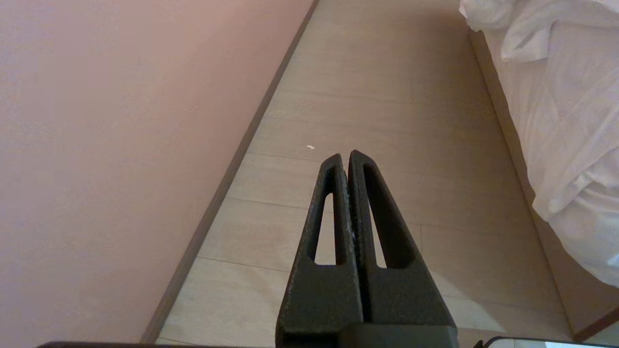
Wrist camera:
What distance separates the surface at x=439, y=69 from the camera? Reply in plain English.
I'd say 148 cm.

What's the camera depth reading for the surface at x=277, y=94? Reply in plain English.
Its depth is about 135 cm.

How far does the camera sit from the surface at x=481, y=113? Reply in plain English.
It's about 125 cm away.

